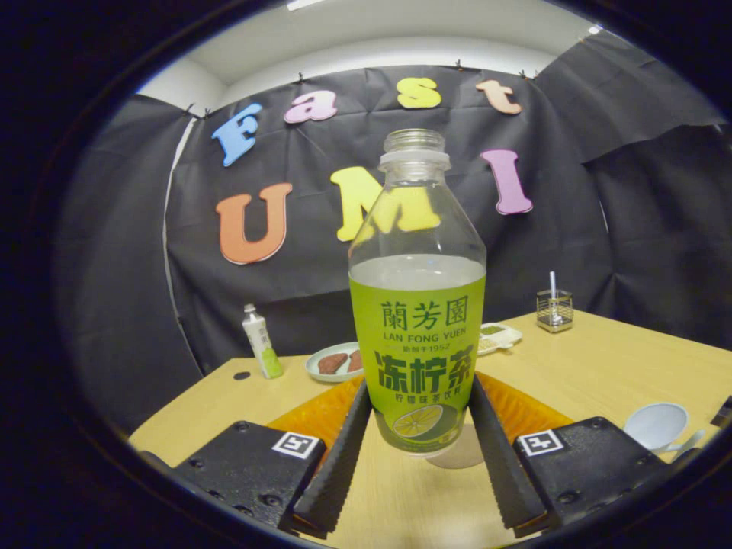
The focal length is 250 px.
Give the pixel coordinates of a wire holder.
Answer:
(554, 309)

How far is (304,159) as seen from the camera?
29.45 inches

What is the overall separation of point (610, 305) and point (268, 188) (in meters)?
1.436

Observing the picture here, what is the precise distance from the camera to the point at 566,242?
673 mm

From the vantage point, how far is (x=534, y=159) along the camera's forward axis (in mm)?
668

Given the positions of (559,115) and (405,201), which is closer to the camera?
(405,201)

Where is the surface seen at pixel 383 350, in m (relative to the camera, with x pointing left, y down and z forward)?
(-0.007, 0.037, 0.101)

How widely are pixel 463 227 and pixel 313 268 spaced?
68.1cm

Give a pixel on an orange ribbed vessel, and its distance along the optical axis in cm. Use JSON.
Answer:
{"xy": [529, 408], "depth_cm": 7.9}

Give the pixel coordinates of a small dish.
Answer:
[500,335]

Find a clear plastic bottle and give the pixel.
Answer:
(417,320)

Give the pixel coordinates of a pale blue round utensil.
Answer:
(655, 425)

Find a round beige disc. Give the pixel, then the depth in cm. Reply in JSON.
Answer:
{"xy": [465, 456], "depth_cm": 16.1}

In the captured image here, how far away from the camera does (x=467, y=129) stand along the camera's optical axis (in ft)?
2.252

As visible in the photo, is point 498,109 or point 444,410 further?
point 498,109

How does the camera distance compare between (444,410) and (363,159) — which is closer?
(444,410)

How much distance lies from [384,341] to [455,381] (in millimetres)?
42

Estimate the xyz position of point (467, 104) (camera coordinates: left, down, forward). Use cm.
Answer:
(-33.8, -78.1, 67.7)

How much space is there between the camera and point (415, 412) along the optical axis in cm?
10.3

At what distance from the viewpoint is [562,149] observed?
24.77 inches

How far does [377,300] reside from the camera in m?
0.096

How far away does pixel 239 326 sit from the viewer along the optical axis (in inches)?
29.82

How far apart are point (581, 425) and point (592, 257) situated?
39.20 inches
